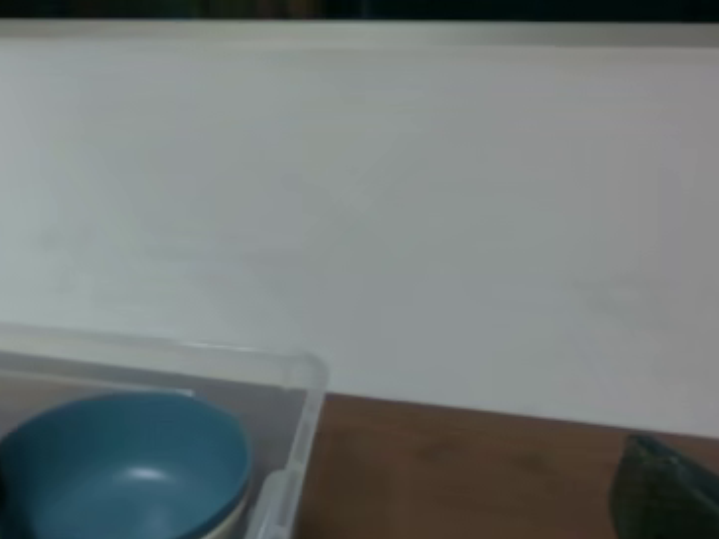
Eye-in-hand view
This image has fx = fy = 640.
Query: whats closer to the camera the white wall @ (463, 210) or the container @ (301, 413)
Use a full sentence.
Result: Between the container @ (301, 413) and the white wall @ (463, 210), the nearer to the camera turns out to be the container.
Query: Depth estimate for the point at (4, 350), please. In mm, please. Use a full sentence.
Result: The range from the camera to the point at (4, 350) is 473 mm.
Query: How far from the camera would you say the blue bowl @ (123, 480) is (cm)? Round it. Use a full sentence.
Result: The z-distance from the camera to the blue bowl @ (123, 480) is 44 cm.
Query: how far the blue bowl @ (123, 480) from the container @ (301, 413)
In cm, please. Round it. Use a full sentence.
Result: A straight line from the blue bowl @ (123, 480) to the container @ (301, 413) would be 15 cm long.
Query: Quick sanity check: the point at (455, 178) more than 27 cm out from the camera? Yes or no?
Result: yes
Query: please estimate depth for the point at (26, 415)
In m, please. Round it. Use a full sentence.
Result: In this image, the depth of the point at (26, 415) is roughly 0.49 m.
